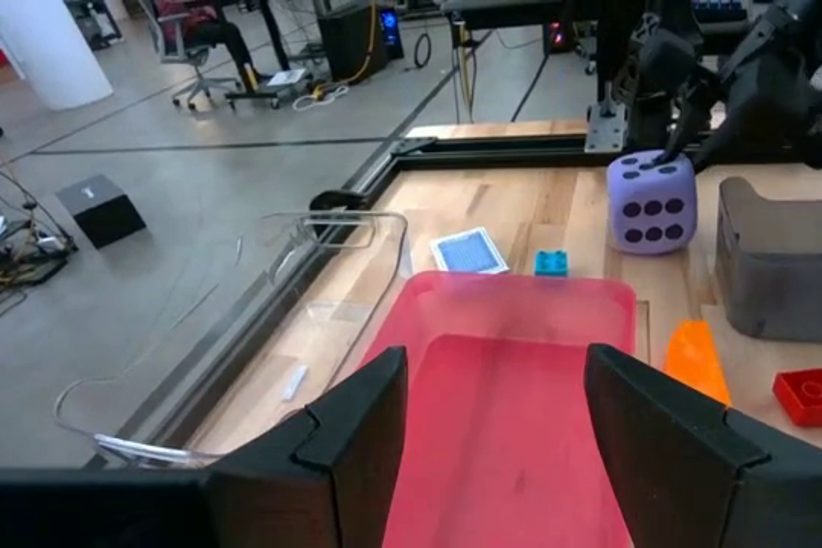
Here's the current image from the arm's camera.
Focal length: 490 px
The grey tray at 821,283 sits, compared with the small blue brick at 550,259, to the right in the photo.
The purple die, when compared with the grey tray at 821,283 in the photo, sits on the left.
Sliding the purple die over to the grey tray at 821,283 would move it in the image in this vertical direction: down.
